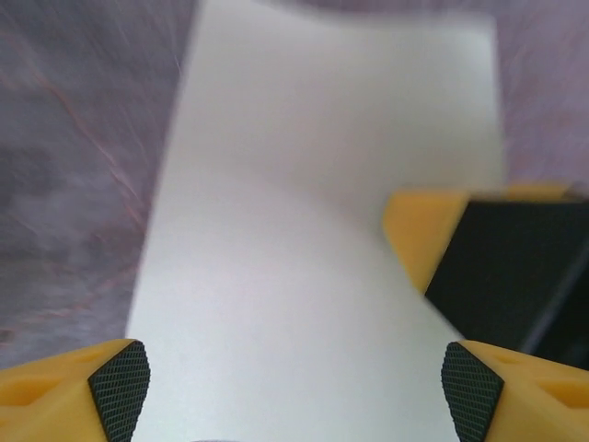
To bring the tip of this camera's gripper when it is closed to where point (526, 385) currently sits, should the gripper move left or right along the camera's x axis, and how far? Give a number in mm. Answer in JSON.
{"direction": "right", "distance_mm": 43}

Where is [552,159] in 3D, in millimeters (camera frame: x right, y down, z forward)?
(297, -70, 405)

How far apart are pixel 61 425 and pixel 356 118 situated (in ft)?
0.606

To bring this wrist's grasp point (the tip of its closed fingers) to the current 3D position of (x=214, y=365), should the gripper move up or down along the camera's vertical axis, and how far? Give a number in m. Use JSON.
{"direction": "down", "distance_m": 0.029}

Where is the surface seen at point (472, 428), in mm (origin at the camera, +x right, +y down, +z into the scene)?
(40, 46, 79)

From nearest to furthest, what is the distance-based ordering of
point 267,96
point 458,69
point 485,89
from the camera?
point 267,96
point 458,69
point 485,89

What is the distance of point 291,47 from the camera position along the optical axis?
0.559ft

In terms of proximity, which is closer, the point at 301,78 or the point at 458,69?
the point at 301,78

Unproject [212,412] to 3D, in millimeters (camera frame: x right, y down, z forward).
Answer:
(-35, 86, 162)

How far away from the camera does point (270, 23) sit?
162mm

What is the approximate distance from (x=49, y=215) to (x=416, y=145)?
0.209 metres

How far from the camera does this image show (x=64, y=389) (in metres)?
0.066

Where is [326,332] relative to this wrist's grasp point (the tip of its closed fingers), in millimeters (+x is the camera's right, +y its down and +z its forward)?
(19, 27, 109)

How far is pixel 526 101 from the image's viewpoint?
347 mm

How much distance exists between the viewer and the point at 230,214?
0.159m

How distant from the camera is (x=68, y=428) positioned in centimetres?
6.4

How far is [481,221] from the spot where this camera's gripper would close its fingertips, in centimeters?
6.7

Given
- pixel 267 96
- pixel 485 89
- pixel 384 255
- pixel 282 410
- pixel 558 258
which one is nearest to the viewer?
pixel 558 258

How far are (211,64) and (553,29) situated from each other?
40.0cm

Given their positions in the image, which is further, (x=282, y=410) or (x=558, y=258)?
(x=282, y=410)

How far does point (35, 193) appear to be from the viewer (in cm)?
11.5

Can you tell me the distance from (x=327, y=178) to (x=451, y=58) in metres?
0.149

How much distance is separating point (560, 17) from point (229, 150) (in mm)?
424

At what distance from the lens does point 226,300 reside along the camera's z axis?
16.2 cm

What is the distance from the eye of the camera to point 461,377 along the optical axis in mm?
84

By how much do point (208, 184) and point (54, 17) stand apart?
0.243 feet

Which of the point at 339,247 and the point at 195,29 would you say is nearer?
the point at 195,29
